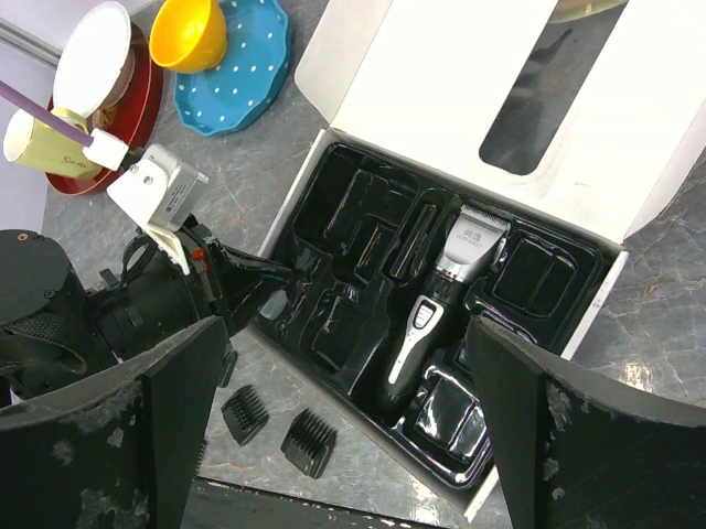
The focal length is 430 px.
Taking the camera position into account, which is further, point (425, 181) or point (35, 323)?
point (425, 181)

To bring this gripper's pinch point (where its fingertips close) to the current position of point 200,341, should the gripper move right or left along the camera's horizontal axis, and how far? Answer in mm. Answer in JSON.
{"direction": "left", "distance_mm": 42}

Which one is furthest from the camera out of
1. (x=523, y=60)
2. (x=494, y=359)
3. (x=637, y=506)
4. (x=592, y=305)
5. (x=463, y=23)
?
(x=463, y=23)

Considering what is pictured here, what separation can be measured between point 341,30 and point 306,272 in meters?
0.213

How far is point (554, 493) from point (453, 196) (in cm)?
27.3

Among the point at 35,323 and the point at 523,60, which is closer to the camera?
the point at 35,323

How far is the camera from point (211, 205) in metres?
0.551

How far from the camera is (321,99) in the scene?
1.247ft

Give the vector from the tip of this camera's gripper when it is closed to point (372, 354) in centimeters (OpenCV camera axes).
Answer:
(1.9, 5.1, 20.1)

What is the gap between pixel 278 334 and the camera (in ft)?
1.314

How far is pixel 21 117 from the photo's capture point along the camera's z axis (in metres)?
0.605

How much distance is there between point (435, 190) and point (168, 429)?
287 mm

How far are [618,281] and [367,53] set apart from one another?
283 mm

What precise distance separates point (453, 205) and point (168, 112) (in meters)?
0.486

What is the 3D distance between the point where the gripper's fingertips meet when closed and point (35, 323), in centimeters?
18.7

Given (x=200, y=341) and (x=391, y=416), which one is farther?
(x=391, y=416)

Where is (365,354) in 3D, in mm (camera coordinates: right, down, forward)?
(12, 72, 352)

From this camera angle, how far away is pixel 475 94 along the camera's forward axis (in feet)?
1.088

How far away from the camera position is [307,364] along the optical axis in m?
0.380

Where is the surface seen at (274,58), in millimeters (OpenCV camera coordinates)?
(-94, -252, 522)

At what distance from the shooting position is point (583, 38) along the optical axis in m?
0.358

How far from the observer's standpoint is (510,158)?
370 mm

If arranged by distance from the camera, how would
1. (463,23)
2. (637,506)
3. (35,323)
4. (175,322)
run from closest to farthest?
1. (637,506)
2. (35,323)
3. (175,322)
4. (463,23)

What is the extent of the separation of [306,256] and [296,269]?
0.016 metres

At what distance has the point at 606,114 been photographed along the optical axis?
0.930 ft

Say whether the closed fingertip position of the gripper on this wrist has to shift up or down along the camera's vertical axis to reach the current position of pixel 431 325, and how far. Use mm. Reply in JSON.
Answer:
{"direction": "down", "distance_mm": 25}

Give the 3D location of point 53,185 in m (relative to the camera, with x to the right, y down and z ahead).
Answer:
(-0.495, -0.133, 0.709)
